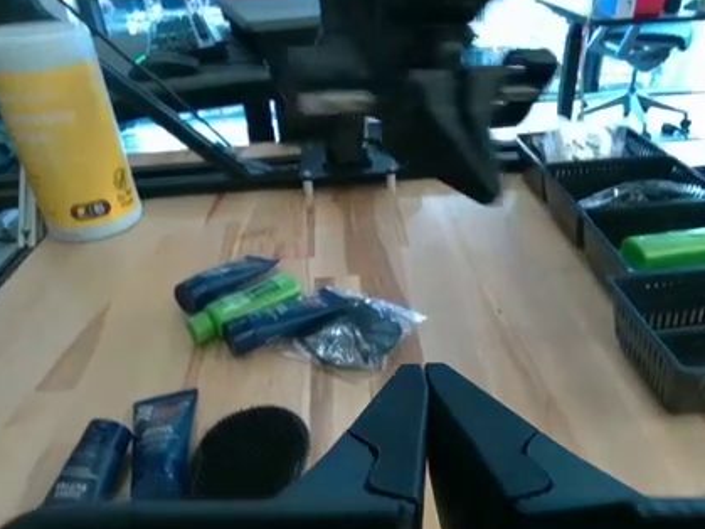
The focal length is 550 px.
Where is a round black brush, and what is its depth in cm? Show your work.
Position in the image: (251, 457)
Edge pixels: (196, 452), (307, 452)
Span in the image = 307 − 196 = 111 px
Real span ≈ 7.3 cm
Distance = focal length × real span / span in the image = 550 × 7.3 / 111 = 36.2 cm
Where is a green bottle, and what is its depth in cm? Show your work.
Position in the image: (280, 287)
Edge pixels: (191, 331), (293, 279)
Span in the image = √((293 − 191)² + (331 − 279)²) = 114 px
Real span ≈ 9.7 cm
Distance = focal length × real span / span in the image = 550 × 9.7 / 114 = 46.8 cm
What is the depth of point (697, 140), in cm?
305.0
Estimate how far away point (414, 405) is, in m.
0.084
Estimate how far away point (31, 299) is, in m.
0.521
